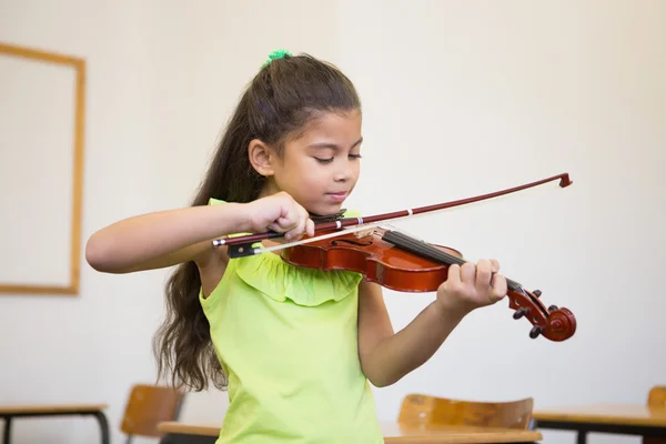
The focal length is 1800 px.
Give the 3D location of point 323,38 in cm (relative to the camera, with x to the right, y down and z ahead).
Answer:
(-4, -69, 675)

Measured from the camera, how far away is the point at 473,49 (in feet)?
22.8

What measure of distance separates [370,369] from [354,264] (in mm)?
190

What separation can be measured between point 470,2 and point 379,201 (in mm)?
971

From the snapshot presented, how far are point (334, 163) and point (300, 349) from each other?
1.02 feet

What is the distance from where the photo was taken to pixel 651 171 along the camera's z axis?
766 cm

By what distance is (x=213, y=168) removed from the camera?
11.5 feet

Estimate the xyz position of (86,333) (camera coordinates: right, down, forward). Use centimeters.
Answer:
(-115, 52, 839)

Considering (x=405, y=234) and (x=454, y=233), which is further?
(x=454, y=233)

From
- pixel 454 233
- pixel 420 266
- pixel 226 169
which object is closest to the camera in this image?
pixel 420 266

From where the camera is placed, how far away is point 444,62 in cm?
687

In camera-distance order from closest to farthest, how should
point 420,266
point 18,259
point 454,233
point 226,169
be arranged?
point 420,266, point 226,169, point 454,233, point 18,259

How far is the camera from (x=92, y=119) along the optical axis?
8594 millimetres

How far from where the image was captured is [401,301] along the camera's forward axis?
21.5ft

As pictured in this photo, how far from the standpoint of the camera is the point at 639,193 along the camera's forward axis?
7.62 metres

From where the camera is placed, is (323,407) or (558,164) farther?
(558,164)

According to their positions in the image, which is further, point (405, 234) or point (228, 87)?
point (228, 87)

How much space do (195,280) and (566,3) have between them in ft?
14.1

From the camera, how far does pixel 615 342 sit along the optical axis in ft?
24.3

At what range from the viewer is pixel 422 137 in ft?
22.2

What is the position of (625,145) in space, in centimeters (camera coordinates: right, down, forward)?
(123, -32, 757)

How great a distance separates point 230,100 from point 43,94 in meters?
1.00

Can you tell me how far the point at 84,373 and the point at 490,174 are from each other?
2.43m
